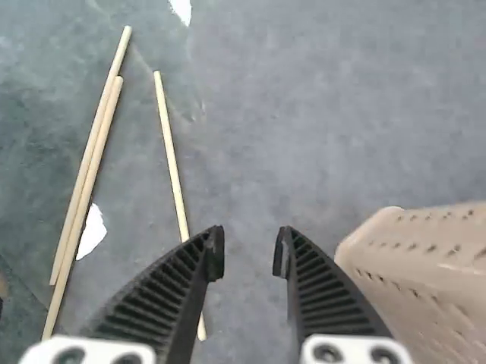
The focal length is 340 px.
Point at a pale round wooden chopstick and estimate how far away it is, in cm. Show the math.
Pixel: (114, 71)
Opposite edges: (49, 283), (127, 26)
Span in the image = √((127 − 49)² + (283 − 26)²) = 269 px
Physical span ≈ 19.8 cm
Distance = focal length × physical span / span in the image = 340 × 19.8 / 269 = 25.0 cm
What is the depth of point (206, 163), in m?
0.26
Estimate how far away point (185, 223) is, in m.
0.25
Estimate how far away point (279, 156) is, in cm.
26.2
